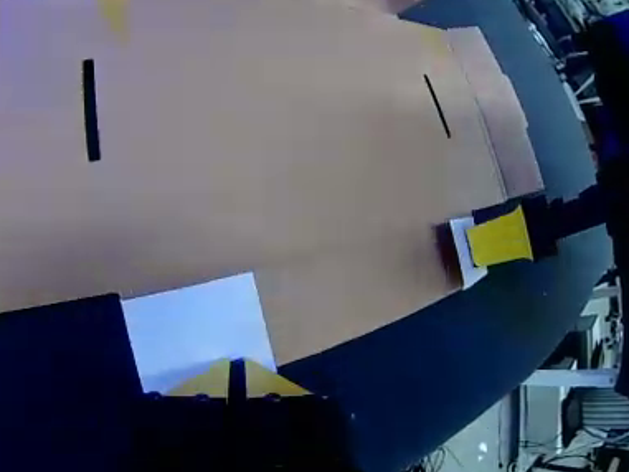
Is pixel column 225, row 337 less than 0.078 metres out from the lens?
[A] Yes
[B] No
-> B
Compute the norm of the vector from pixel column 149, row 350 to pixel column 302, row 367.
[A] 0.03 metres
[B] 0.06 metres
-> B
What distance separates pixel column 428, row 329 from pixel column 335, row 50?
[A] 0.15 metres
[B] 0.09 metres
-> A
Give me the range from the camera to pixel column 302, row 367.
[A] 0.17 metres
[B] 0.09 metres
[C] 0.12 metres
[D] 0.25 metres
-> C
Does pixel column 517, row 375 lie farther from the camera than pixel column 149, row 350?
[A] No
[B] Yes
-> B
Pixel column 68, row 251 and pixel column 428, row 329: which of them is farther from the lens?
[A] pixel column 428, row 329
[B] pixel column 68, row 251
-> A
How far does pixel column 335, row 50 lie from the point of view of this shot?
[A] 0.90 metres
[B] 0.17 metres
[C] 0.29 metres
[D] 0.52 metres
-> B
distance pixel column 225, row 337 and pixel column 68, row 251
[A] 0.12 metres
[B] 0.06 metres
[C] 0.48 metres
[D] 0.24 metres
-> B
